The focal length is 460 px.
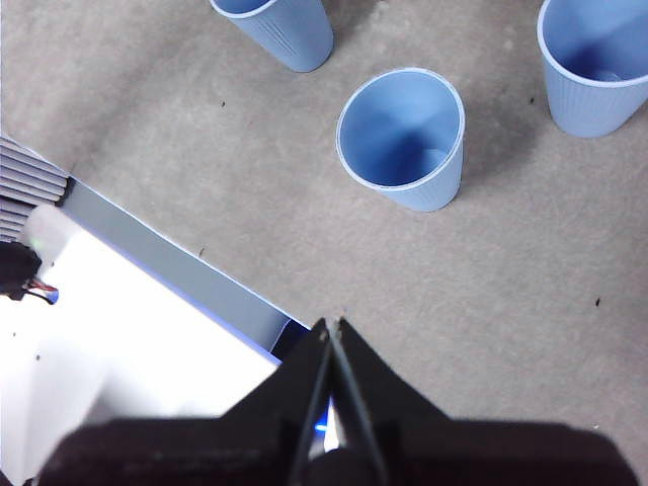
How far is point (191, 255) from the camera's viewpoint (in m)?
0.467

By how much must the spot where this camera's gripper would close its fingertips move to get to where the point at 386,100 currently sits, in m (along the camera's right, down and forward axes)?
(0.036, -0.119, 0.169)

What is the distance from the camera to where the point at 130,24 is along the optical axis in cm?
56.5

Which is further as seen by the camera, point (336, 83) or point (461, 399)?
point (336, 83)

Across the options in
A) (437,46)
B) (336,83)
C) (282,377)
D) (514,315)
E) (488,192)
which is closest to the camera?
(282,377)

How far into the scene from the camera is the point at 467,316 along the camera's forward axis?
0.357 metres

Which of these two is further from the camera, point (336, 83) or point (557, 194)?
point (336, 83)

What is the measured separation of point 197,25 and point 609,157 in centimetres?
44.1

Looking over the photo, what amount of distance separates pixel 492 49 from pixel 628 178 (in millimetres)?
153

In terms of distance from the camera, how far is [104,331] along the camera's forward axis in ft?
1.592

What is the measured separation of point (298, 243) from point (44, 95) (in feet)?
1.427

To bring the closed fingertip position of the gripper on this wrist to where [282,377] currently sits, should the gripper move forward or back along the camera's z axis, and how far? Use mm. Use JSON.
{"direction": "back", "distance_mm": 39}

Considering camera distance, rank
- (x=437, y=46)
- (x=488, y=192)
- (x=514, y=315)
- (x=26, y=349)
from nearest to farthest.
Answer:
(x=514, y=315) → (x=488, y=192) → (x=437, y=46) → (x=26, y=349)

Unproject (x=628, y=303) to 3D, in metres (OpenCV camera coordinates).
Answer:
(0.206, 0.043, 0.320)

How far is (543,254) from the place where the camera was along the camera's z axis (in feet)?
1.135

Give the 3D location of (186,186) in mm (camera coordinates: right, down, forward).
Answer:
(-154, -58, 484)

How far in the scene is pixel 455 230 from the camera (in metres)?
0.373

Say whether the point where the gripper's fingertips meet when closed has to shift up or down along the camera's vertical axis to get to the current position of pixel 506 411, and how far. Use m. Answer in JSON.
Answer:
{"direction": "down", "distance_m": 0.098}

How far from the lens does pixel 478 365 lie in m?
0.347

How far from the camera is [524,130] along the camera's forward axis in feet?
1.209

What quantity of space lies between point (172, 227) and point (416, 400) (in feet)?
1.435

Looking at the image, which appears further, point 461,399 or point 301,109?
point 301,109

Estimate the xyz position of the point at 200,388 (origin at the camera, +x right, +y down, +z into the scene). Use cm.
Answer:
(-12.4, 13.9, 43.4)

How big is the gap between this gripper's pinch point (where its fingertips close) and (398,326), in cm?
25.2

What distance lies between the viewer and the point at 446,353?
35.8 cm

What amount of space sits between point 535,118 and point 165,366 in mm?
403

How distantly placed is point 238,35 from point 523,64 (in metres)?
0.296
